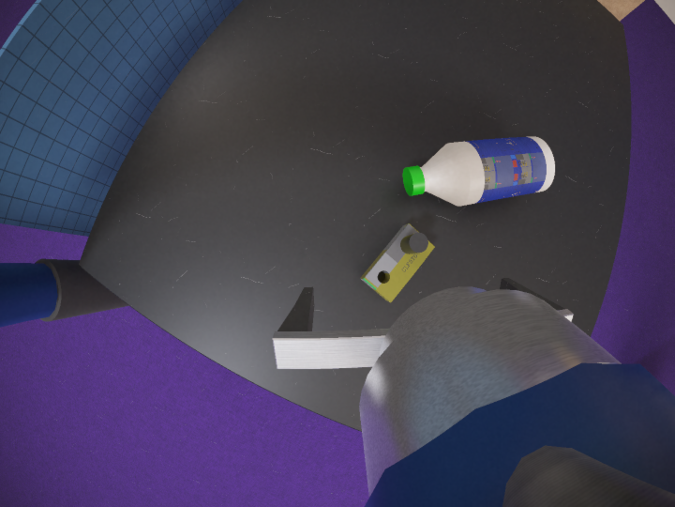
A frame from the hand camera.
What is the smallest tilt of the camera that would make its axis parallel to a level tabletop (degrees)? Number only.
86
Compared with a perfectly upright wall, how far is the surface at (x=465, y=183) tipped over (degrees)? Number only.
47
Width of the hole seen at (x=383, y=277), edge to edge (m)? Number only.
0.013
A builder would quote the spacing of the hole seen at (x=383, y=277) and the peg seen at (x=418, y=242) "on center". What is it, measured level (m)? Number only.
0.043
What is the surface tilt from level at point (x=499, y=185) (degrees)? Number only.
44
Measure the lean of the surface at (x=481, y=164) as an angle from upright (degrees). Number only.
87
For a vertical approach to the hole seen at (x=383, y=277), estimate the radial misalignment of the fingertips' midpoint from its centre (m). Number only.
0.015
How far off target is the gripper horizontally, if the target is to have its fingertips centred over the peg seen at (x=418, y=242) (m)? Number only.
0.055
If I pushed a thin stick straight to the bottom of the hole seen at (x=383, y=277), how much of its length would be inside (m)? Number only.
0.023
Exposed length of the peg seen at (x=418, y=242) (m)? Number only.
0.033
